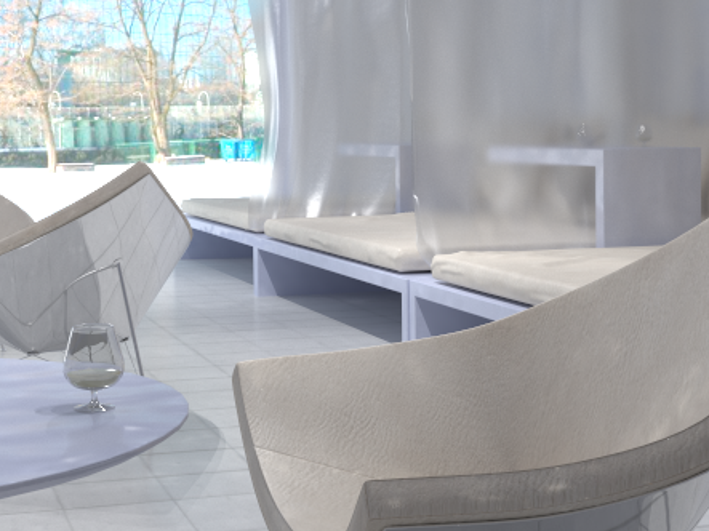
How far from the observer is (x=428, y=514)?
4.91ft

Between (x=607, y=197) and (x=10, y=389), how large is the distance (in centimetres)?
388

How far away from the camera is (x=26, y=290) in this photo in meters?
3.91

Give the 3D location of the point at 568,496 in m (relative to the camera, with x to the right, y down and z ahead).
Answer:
(0.22, 0.24, 1.52)

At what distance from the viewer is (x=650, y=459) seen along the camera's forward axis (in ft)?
5.12

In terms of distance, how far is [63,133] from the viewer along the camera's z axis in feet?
37.2

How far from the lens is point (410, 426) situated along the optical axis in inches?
89.0

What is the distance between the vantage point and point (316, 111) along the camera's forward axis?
23.7ft

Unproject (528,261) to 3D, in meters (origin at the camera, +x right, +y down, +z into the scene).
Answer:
(0.57, -0.02, 4.66)

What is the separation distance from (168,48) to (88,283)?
780cm

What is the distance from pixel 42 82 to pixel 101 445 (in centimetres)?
1024

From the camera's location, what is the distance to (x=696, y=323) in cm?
202

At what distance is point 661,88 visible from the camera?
5360 millimetres

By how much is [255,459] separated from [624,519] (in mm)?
721

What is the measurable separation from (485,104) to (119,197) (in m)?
1.73

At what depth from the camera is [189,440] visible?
12.7 ft

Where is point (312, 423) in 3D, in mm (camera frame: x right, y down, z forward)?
(-66, 245, 2232)
